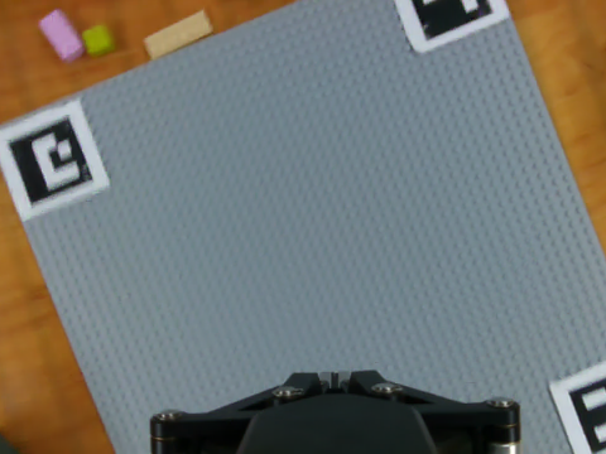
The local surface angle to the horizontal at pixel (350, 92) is 0°.
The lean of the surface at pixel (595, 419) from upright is 90°.
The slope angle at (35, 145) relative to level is 1°.
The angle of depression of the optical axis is 84°.
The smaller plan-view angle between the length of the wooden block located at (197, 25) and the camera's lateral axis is 26°.
